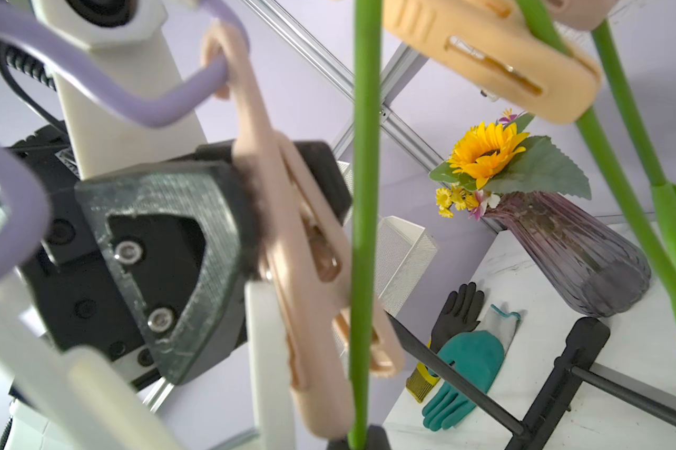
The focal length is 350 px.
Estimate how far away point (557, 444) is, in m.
0.403
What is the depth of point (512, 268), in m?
0.673
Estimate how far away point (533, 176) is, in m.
0.321
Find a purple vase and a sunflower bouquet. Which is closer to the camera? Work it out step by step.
Purple vase: at (597, 269), depth ≈ 42.2 cm
Sunflower bouquet: at (502, 159), depth ≈ 34.3 cm
Comparison: 34.3 < 42.2
Answer: sunflower bouquet
